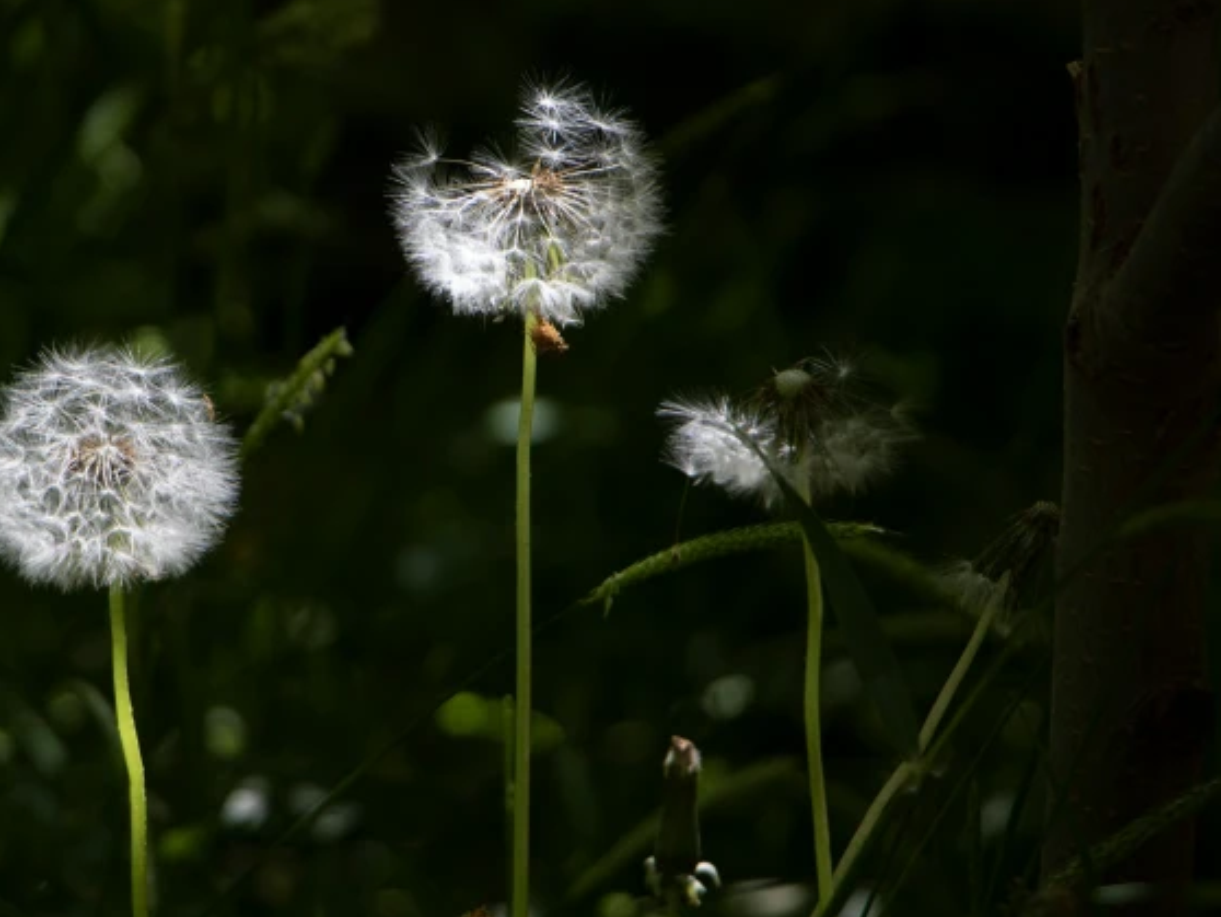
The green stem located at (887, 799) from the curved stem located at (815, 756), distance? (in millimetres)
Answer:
20
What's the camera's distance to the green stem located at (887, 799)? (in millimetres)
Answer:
482
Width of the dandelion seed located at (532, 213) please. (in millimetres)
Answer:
44
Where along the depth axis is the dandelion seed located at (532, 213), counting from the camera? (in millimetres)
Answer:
507
